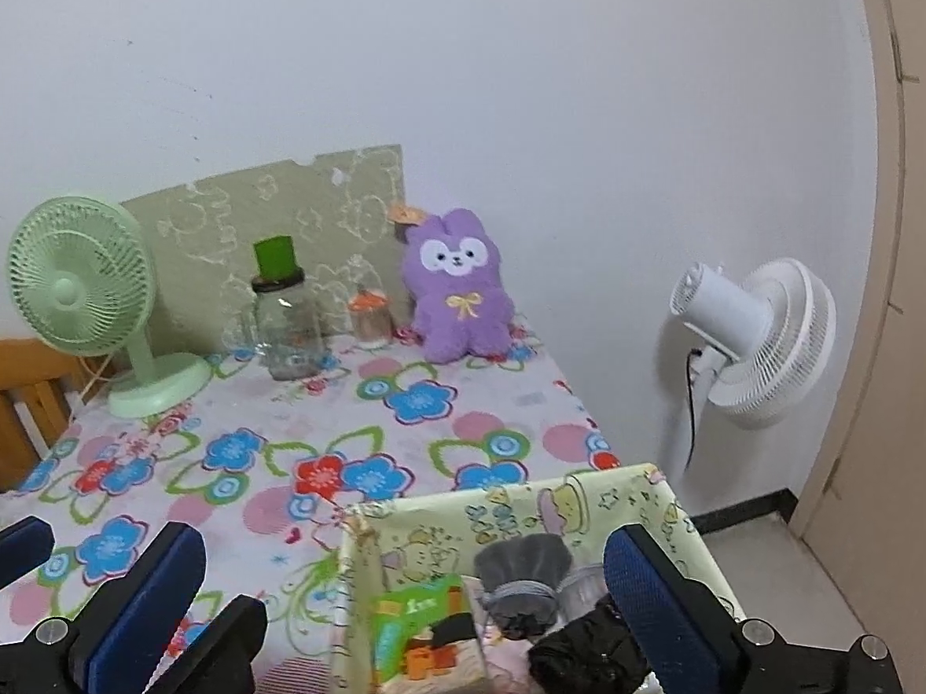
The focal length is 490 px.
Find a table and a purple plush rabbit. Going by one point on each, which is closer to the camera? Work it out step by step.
Table: pixel (251, 449), depth ≈ 52.0 cm
Purple plush rabbit: pixel (461, 292), depth ≈ 62.2 cm
Compare the depths: 52.0 < 62.2
Closer: table
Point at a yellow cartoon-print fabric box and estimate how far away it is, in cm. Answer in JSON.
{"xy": [518, 504], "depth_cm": 28.0}
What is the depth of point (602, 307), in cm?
77.8
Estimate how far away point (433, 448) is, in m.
0.48
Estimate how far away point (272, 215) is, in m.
0.68
